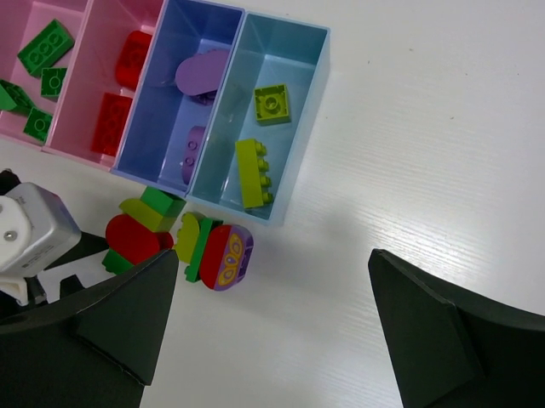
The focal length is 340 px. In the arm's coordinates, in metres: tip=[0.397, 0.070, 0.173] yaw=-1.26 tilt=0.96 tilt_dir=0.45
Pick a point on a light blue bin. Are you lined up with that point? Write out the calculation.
Light blue bin: pixel (277, 51)
Going straight down, the gripper lands at: (309, 247)
Error right in the image ≈ -0.027 m
Error up in the image ≈ 0.194 m
Image right, in the arm's axes = (cos(yaw), sin(yaw)) = (cos(-1.26), sin(-1.26)) = (0.306, -0.952)
Image up, in the arm's axes = (-sin(yaw), cos(yaw)) = (0.952, 0.306)
Move = error right · image right + error up · image up = -0.027 · (0.306, -0.952) + 0.194 · (0.952, 0.306) = (0.176, 0.085) m
Goal = tip + move = (0.397, 0.070) + (0.176, 0.085) = (0.573, 0.155) m
Length of the move = √(0.176² + 0.085²) = 0.195 m
Lined up (within 0.02 m)? 0.195 ≥ 0.02, so no
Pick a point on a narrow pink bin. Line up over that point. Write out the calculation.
Narrow pink bin: pixel (111, 20)
Going straight down, the gripper lands at: (309, 247)
Error right in the image ≈ -0.188 m
Error up in the image ≈ 0.225 m
Image right, in the arm's axes = (cos(yaw), sin(yaw)) = (cos(-1.26), sin(-1.26)) = (0.306, -0.952)
Image up, in the arm's axes = (-sin(yaw), cos(yaw)) = (0.952, 0.306)
Move = error right · image right + error up · image up = -0.188 · (0.306, -0.952) + 0.225 · (0.952, 0.306) = (0.157, 0.248) m
Goal = tip + move = (0.397, 0.070) + (0.157, 0.248) = (0.554, 0.318) m
Length of the move = √(0.157² + 0.248²) = 0.294 m
Lined up already (within 0.02 m)? 0.294 ≥ 0.02, so no
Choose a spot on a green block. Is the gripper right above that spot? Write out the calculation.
Green block: pixel (48, 47)
Going straight down, the gripper lands at: (309, 247)
Error right in the image ≈ -0.290 m
Error up in the image ≈ 0.225 m
Image right, in the arm's axes = (cos(yaw), sin(yaw)) = (cos(-1.26), sin(-1.26)) = (0.306, -0.952)
Image up, in the arm's axes = (-sin(yaw), cos(yaw)) = (0.952, 0.306)
Move = error right · image right + error up · image up = -0.290 · (0.306, -0.952) + 0.225 · (0.952, 0.306) = (0.125, 0.345) m
Goal = tip + move = (0.397, 0.070) + (0.125, 0.345) = (0.522, 0.415) m
Length of the move = √(0.125² + 0.345²) = 0.367 m
Lined up (within 0.02 m)? 0.367 ≥ 0.02, so no
